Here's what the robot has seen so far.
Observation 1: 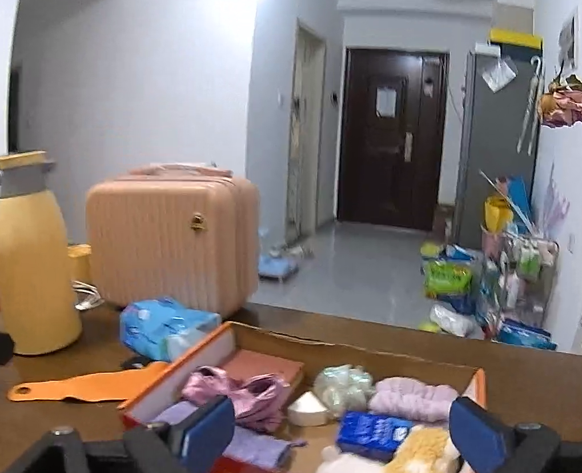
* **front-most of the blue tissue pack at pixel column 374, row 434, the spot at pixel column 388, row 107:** the blue tissue pack at pixel column 374, row 434
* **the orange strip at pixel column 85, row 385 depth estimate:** 50 centimeters
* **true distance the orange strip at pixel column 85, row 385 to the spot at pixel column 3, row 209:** 30 centimeters
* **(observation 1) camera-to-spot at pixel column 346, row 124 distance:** 486 centimeters
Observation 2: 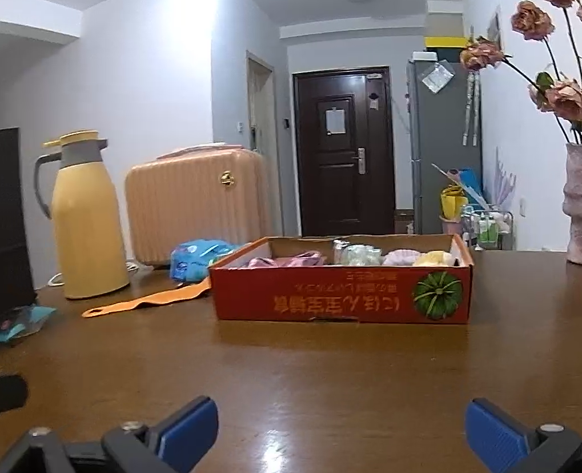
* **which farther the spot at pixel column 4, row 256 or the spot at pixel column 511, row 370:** the spot at pixel column 4, row 256
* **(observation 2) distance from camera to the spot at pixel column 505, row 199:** 226 centimeters
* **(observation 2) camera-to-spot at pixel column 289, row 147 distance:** 508 centimeters
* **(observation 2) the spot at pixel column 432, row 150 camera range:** 314 centimeters
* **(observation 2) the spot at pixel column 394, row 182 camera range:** 499 centimeters
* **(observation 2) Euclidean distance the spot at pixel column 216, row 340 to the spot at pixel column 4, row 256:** 41 centimeters
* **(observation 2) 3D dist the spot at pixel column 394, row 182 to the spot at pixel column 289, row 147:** 133 centimeters
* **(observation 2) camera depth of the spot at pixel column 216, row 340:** 48 centimeters
